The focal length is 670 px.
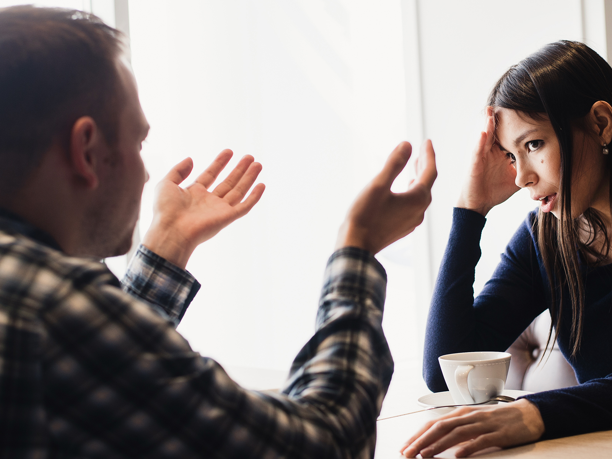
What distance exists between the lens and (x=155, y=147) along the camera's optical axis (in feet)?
9.21

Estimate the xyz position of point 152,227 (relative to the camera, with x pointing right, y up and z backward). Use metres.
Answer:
(-0.22, 0.00, -0.95)

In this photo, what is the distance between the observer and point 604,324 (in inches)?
51.9

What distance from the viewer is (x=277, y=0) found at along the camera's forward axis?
10.2ft

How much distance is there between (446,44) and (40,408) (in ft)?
8.07

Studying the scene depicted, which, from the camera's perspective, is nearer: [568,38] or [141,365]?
[141,365]

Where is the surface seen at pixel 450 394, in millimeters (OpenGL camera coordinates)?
(241, -276, -1099)

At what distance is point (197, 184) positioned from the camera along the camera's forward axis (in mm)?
1039

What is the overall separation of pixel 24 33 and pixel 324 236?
8.19ft

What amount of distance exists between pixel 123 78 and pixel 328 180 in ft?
7.87

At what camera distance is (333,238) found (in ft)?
9.92

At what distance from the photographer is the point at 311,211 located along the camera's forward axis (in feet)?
10.0

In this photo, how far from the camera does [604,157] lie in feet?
4.40

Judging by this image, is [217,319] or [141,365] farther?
[217,319]

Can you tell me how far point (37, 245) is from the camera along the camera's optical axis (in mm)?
531

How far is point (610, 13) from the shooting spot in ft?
7.06

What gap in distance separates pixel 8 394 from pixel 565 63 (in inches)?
45.7

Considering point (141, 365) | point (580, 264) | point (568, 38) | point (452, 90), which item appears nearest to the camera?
point (141, 365)

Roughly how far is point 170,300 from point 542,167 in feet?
2.69

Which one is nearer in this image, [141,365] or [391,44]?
[141,365]

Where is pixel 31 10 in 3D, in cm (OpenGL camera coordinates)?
(-24, 19, -60)

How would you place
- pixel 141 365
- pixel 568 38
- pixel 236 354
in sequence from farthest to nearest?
pixel 236 354, pixel 568 38, pixel 141 365

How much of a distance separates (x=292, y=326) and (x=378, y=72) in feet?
4.02
